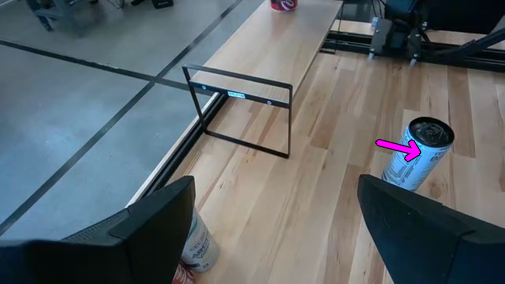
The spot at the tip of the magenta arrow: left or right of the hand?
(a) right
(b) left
a
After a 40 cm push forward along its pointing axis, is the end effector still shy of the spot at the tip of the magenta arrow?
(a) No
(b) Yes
a
